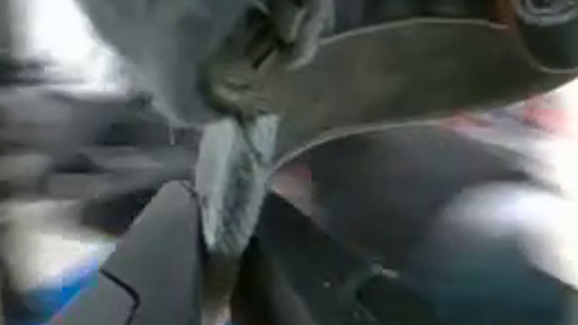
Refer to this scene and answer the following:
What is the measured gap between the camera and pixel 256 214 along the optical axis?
0.298ft

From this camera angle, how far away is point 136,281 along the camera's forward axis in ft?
0.237

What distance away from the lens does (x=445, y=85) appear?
13.5 cm

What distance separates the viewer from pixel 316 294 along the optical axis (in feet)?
0.239

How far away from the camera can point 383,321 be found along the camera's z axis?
6.9 cm

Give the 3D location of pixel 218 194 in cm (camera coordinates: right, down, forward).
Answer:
(-0.9, 0.4, 8.8)

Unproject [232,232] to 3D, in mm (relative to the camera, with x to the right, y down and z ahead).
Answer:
(-7, 8, 89)

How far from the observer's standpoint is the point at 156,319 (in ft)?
0.214

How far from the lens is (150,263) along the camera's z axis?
3.01 inches

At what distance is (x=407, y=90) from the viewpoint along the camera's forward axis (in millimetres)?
134

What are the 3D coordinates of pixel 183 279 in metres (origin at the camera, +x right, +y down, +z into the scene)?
(-0.011, 0.012, 0.073)

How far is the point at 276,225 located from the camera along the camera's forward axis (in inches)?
3.54
